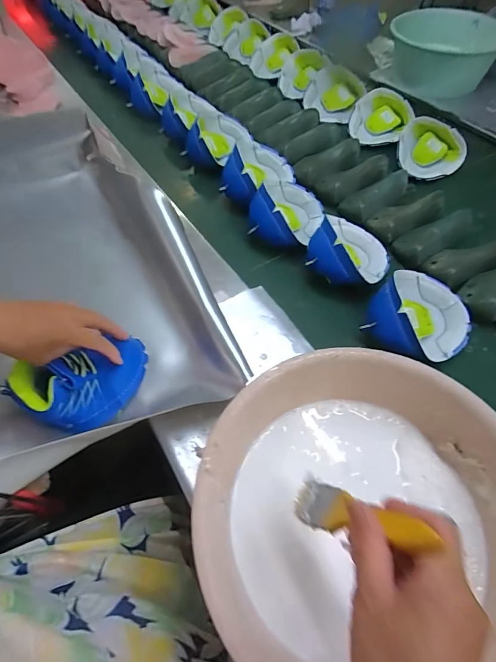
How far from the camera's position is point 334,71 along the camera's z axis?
3.388 ft

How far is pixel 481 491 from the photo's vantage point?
380 mm

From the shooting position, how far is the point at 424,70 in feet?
3.551

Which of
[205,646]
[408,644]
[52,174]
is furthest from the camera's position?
[52,174]

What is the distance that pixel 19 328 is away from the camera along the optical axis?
1.294 ft

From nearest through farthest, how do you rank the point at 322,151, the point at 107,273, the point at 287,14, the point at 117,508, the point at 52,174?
the point at 117,508 < the point at 107,273 < the point at 52,174 < the point at 322,151 < the point at 287,14

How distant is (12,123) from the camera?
0.695 metres

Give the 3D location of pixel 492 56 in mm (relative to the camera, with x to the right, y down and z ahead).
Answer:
(670, -751, 1012)

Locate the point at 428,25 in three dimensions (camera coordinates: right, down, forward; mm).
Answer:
(504, -853, 1033)

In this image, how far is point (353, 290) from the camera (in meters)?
0.633

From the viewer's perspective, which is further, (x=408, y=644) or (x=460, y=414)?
(x=460, y=414)

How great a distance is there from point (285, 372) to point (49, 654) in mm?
281

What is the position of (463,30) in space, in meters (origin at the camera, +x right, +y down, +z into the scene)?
(0.591, -0.825, 1.015)

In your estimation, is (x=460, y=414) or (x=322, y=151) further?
(x=322, y=151)

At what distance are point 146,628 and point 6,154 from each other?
2.671ft

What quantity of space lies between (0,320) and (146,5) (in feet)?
5.428

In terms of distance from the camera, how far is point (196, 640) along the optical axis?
1.168ft

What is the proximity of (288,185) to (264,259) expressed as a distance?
172 mm

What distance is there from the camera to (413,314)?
0.573 meters

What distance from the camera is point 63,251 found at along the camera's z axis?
692 mm

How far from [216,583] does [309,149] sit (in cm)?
88.1

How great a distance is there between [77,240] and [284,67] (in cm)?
87.1

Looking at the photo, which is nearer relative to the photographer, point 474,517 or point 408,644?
point 408,644
